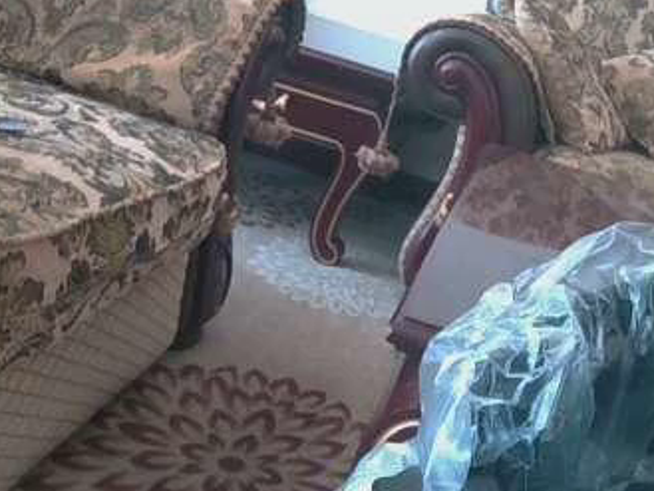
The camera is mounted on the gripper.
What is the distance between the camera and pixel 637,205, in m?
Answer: about 1.187m
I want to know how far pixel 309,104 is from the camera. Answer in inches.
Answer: about 72.6in
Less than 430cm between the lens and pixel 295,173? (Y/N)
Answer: Y
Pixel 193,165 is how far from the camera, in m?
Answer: about 1.066m
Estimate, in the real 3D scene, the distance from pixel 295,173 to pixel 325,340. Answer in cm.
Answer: about 111.3cm
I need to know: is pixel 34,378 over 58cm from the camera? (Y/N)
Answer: Y
